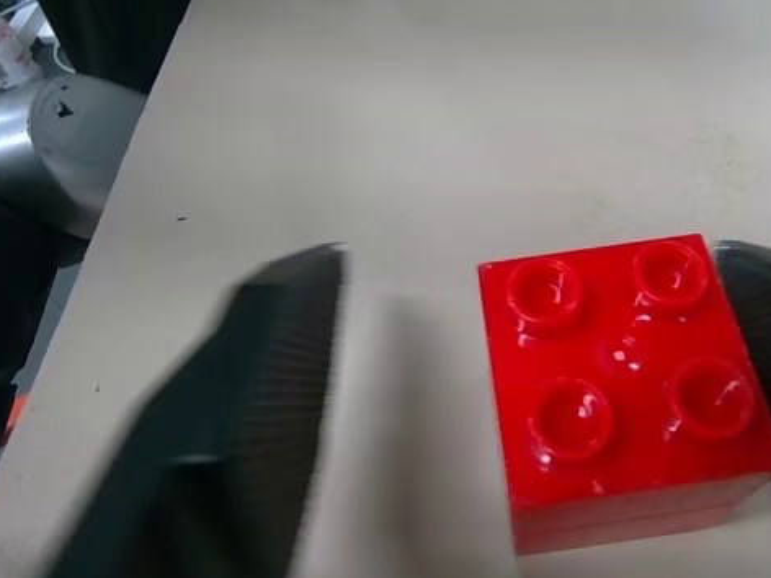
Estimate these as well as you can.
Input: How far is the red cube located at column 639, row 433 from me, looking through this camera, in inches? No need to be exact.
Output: 3
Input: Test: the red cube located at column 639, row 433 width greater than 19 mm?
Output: yes
